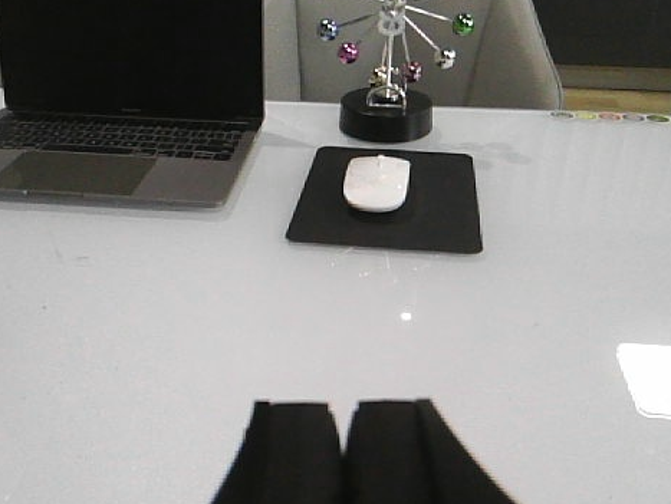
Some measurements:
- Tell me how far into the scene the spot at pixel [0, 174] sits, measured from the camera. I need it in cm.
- 66.9 centimetres
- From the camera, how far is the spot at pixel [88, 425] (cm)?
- 40.3 centimetres
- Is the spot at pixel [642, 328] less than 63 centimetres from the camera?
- Yep
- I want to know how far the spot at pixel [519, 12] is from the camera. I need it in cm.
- 95.6 centimetres
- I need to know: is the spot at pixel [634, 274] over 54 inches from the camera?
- Nope
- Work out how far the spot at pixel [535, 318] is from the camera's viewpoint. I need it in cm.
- 50.1 centimetres
